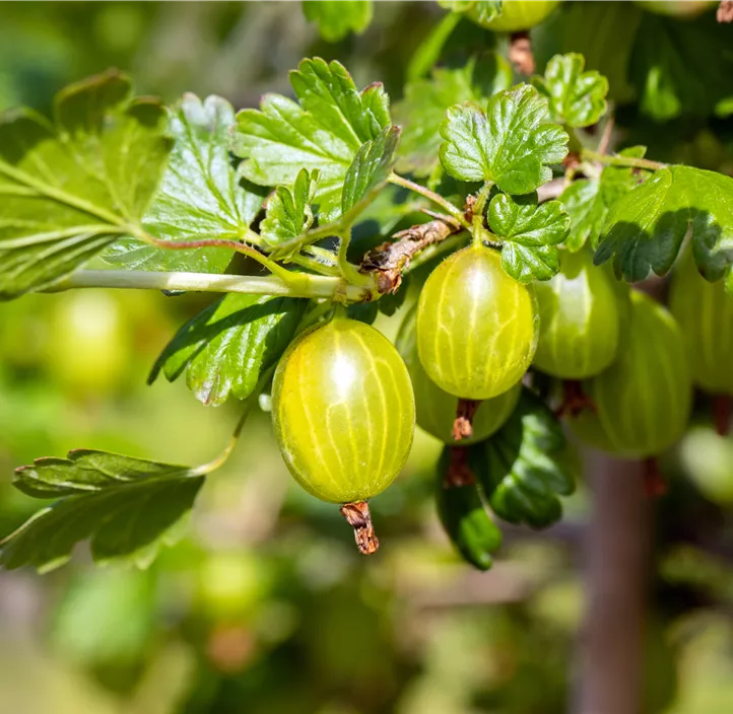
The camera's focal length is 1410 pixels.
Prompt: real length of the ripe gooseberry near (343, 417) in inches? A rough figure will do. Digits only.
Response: 1

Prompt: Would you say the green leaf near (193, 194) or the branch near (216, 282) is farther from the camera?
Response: green leaf

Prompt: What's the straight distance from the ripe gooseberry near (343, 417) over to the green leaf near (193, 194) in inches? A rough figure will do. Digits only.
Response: 2

